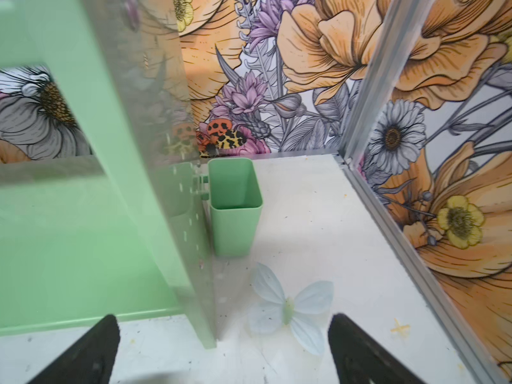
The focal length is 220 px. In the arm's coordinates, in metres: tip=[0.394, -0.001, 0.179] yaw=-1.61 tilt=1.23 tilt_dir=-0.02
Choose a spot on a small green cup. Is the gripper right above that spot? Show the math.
Small green cup: at (233, 180)
Going straight down, the gripper lands at: (231, 382)
Offset right in the picture ≈ 0.010 m
Offset up in the picture ≈ 0.211 m
Picture right, in the arm's axes = (cos(yaw), sin(yaw)) = (cos(-1.61), sin(-1.61)) = (-0.039, -0.999)
Picture up, in the arm's axes = (-sin(yaw), cos(yaw)) = (0.999, -0.039)
Move = offset right × picture right + offset up × picture up = 0.010 × (-0.039, -0.999) + 0.211 × (0.999, -0.039) = (0.210, -0.018) m
Goal = tip + move = (0.394, -0.001) + (0.210, -0.018) = (0.604, -0.019) m
Distance to move = √(0.210² + (-0.018)²) = 0.211 m
Lined up (within 0.02 m)? 0.211 ≥ 0.02, so no
